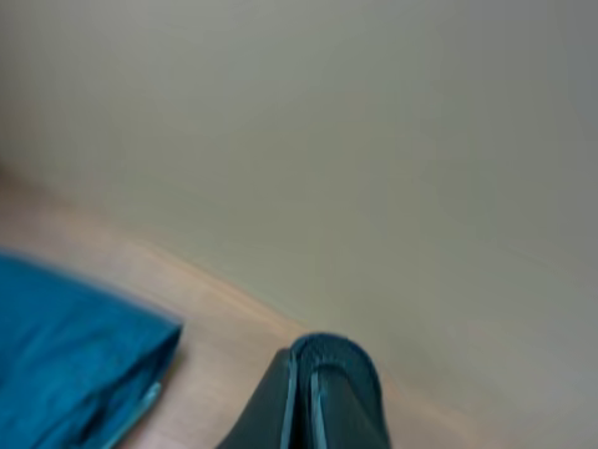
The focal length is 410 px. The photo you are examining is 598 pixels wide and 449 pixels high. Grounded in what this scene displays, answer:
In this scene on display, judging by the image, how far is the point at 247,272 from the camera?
2.209ft

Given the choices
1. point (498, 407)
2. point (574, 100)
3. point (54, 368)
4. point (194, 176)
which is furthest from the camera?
point (498, 407)

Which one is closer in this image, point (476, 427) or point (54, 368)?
point (54, 368)

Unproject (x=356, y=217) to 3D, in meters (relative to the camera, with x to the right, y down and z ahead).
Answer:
(0.077, -0.009, 0.532)

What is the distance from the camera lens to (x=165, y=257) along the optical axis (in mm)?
715

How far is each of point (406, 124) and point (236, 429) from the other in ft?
1.373

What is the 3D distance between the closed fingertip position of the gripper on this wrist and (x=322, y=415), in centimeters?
3.2

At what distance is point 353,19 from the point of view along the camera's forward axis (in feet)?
1.279

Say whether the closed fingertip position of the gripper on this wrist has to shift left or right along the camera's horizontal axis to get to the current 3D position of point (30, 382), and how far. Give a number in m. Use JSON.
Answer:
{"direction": "left", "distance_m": 0.280}

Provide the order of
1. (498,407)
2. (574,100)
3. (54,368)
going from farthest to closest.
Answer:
(498,407) → (54,368) → (574,100)

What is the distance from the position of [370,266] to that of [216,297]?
0.919 ft

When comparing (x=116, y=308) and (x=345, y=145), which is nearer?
(x=345, y=145)

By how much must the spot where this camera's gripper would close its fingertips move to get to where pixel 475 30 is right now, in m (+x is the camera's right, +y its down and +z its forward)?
(0.157, -0.208, 0.262)

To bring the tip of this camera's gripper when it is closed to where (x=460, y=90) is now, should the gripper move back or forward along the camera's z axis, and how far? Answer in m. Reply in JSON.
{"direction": "forward", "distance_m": 0.298}

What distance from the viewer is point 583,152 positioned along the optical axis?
0.384 metres

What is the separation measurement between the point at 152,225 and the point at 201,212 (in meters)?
0.111

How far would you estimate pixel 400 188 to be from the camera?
48.5 centimetres

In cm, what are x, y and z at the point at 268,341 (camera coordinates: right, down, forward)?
(-5.0, 19.3, 67.3)

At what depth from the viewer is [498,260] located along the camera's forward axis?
0.496 meters

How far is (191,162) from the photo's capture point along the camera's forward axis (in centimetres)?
57.4

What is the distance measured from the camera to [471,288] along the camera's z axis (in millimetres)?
536

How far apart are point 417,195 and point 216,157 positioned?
27.1cm

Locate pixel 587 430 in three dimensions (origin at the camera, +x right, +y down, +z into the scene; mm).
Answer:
(460, 328, 625)

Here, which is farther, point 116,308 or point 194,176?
point 194,176

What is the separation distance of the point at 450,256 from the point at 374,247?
9.9cm

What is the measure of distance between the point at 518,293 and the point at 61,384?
0.549m

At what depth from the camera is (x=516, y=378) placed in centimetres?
60.9
